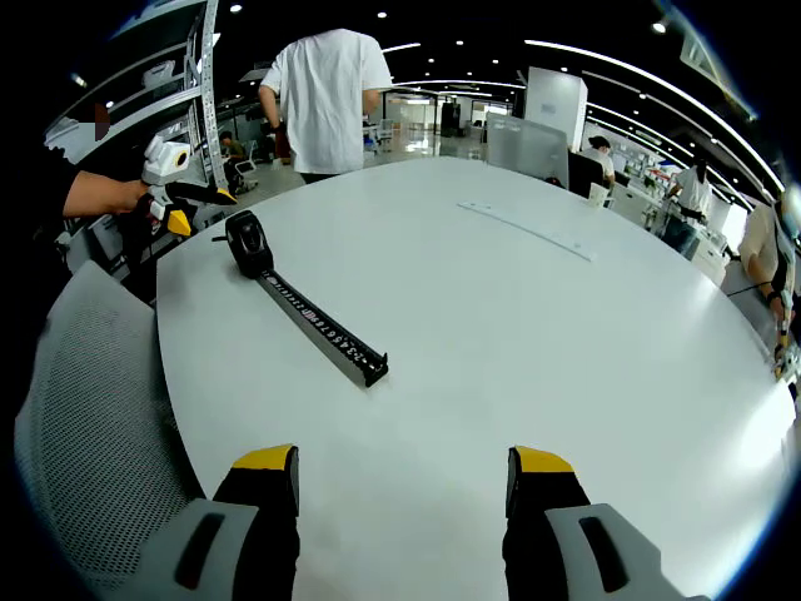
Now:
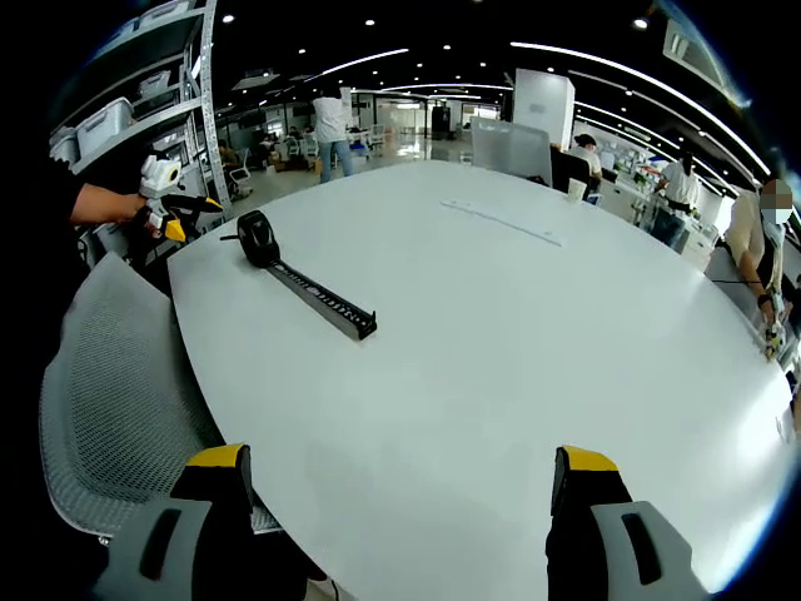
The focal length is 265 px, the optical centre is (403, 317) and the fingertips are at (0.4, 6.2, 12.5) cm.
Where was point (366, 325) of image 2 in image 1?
[374, 370]
